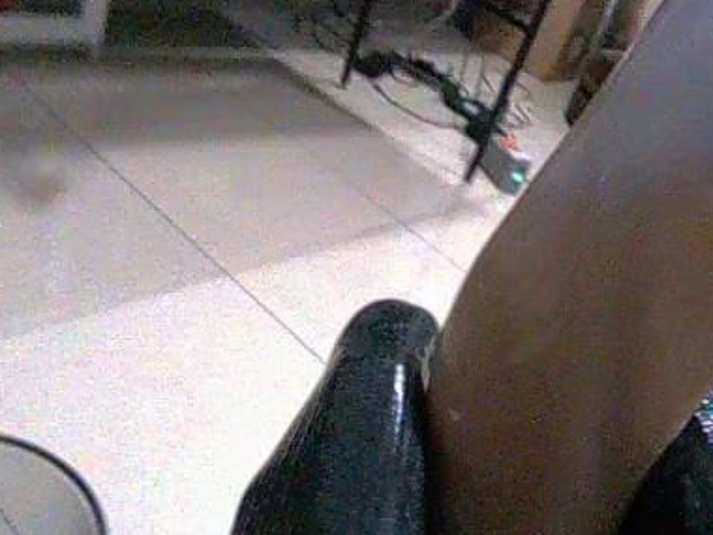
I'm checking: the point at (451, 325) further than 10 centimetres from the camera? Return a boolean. false
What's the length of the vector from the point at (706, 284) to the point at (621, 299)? About 0.6 centimetres apart.
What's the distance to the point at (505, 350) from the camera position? Around 6.1 centimetres.
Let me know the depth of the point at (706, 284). I'd estimate 5.5 centimetres.
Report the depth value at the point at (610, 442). The depth is 5.9 centimetres.
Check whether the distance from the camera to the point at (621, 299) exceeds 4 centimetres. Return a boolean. true
